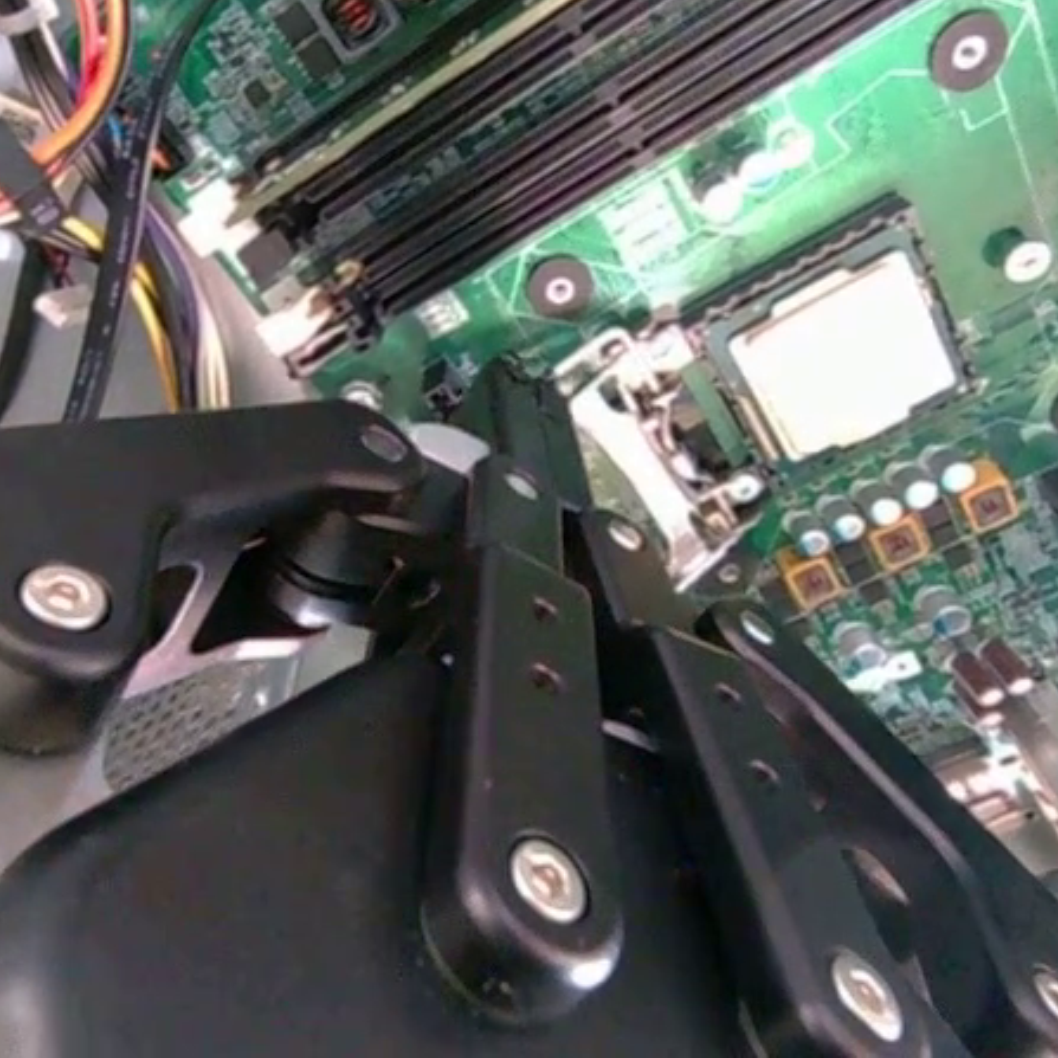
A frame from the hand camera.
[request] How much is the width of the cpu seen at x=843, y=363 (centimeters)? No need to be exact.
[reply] Approximately 3cm
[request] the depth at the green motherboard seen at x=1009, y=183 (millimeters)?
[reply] Approximately 161mm
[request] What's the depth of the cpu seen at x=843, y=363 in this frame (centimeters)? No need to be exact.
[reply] Approximately 17cm
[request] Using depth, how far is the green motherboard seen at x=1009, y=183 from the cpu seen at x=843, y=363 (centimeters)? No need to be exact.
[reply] Approximately 4cm
